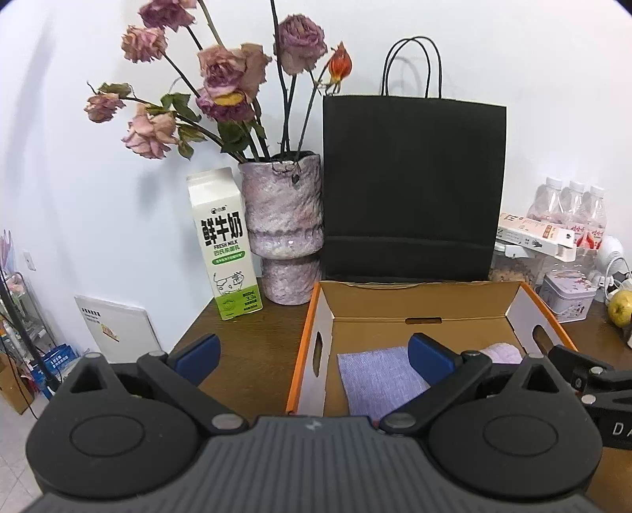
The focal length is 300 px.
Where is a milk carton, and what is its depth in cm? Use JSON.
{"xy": [223, 244], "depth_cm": 41.9}
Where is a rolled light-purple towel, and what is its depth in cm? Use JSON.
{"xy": [502, 353], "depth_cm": 27.8}
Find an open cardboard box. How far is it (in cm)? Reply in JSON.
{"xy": [423, 304], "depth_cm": 41.9}
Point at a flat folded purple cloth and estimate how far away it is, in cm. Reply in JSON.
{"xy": [375, 379], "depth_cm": 33.3}
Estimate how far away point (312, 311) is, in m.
0.358
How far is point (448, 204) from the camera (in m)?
0.369
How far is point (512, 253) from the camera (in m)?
0.374
